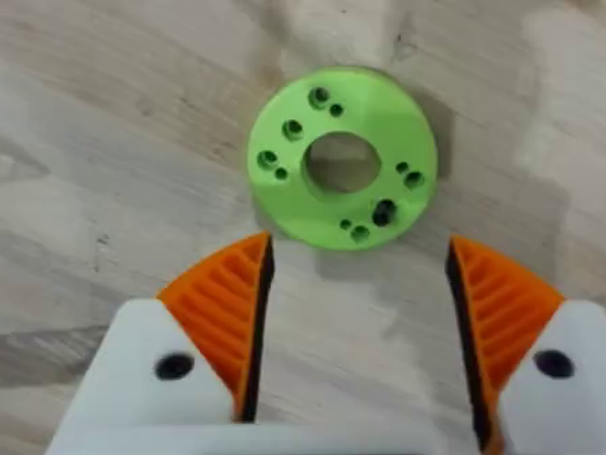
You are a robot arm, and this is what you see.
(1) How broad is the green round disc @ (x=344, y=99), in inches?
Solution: About 3.4 in
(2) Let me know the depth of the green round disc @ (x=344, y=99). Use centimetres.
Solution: About 21.3 cm
